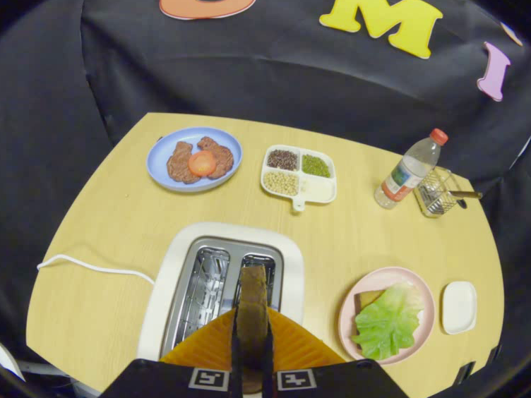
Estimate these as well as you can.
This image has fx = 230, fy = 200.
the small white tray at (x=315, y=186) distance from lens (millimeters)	451
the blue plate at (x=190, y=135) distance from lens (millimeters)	489
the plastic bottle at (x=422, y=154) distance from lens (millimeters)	329
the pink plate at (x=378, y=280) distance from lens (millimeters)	331
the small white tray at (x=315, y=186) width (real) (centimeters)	16
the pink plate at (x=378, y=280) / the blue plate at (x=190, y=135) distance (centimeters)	52
